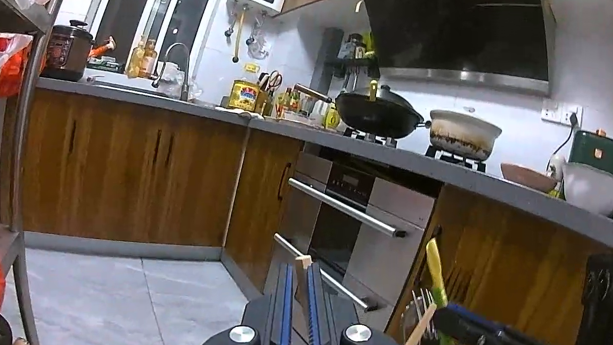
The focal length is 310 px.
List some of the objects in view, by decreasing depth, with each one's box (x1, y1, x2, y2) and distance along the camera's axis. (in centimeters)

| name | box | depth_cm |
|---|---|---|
| yellow can | [227, 80, 260, 111] | 168.3 |
| black wok | [295, 81, 430, 139] | 106.4 |
| black electric pressure cooker | [42, 20, 93, 82] | 97.9 |
| stainless steel oven | [265, 153, 435, 340] | 82.3 |
| white cooking pot | [430, 110, 502, 162] | 79.3 |
| brown bowl | [501, 163, 558, 193] | 58.1 |

